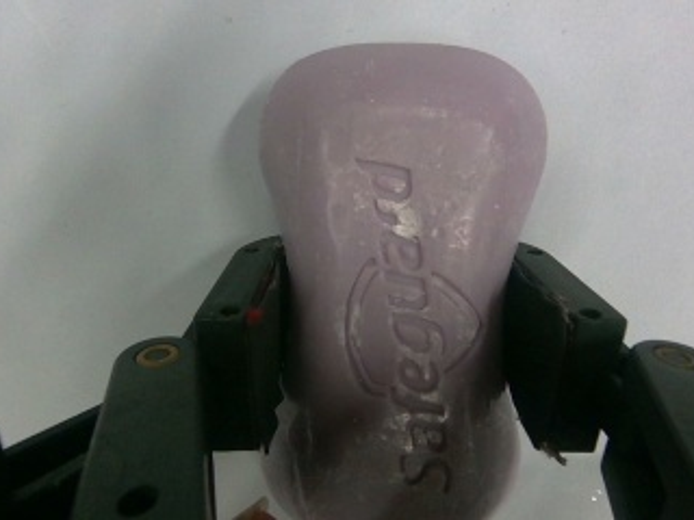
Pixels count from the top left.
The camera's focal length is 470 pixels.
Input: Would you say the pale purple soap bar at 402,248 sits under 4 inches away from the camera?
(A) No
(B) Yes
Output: (B) Yes
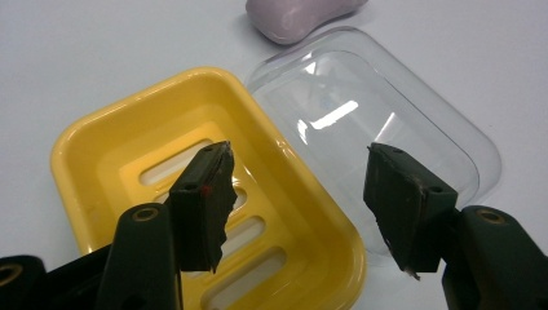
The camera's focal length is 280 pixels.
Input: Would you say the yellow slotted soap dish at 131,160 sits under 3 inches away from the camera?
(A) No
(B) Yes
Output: (A) No
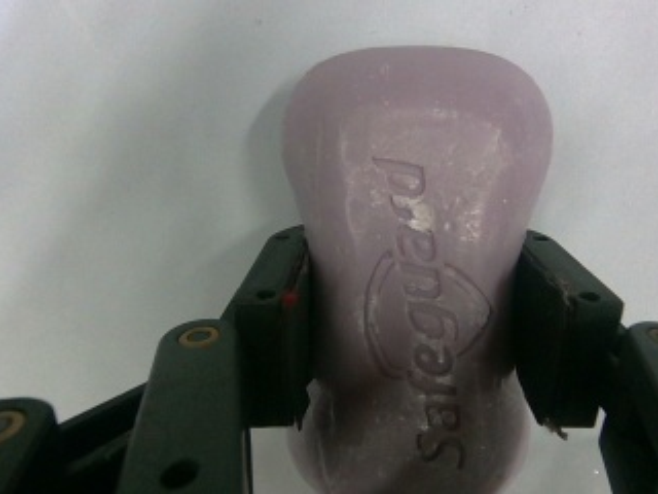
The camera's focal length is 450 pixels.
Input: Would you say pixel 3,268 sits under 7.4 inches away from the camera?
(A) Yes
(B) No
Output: (A) Yes
